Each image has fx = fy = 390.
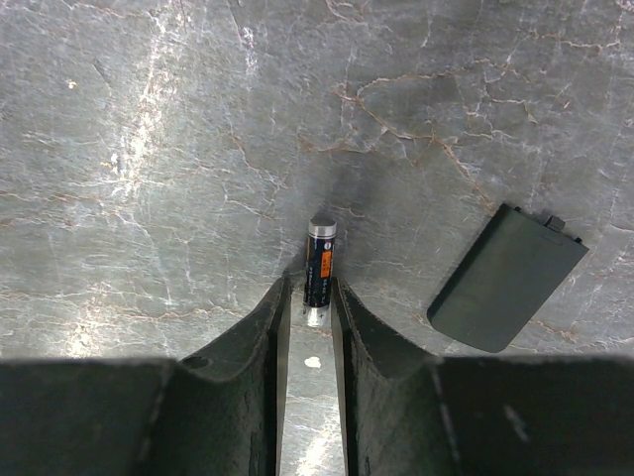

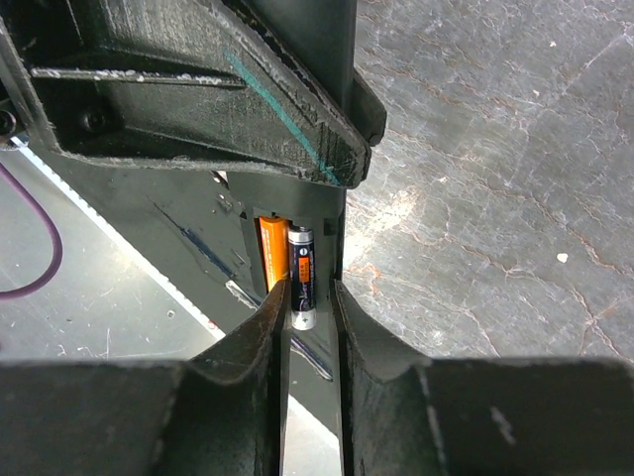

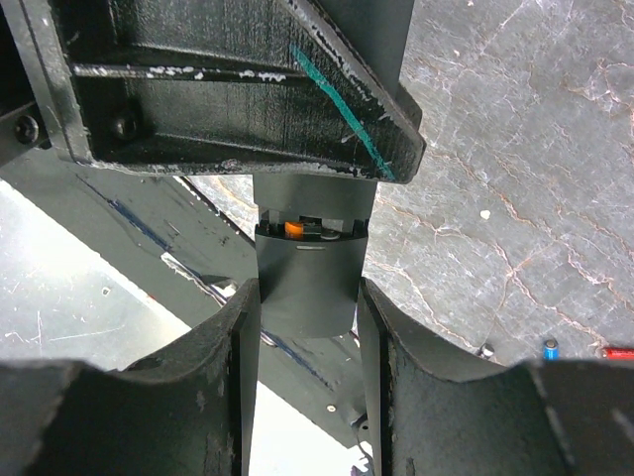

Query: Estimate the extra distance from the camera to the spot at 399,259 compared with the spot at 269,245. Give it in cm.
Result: 17.6 centimetres
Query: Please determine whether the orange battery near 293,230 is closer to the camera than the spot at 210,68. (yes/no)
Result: no
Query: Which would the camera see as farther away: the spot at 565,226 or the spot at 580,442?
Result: the spot at 565,226
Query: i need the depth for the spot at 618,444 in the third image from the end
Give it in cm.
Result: 3.0 centimetres
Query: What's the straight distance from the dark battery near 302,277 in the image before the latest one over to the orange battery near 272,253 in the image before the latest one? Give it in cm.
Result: 1.5 centimetres
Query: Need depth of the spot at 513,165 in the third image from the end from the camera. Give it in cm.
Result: 13.5 centimetres
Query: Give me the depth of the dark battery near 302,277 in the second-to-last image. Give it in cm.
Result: 14.2 centimetres
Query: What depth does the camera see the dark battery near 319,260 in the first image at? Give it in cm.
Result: 14.1 centimetres
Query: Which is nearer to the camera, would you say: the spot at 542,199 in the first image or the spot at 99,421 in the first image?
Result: the spot at 99,421 in the first image
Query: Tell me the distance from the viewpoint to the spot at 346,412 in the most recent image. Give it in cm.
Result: 39.2 centimetres
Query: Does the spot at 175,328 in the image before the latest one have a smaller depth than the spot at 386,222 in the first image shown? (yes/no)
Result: no
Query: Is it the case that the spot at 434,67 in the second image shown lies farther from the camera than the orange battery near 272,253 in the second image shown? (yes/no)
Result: yes
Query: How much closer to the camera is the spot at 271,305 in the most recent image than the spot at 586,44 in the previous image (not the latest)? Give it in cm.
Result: 6.7 centimetres
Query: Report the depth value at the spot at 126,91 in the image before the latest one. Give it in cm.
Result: 10.1 centimetres
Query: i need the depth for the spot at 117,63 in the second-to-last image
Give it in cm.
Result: 9.1 centimetres
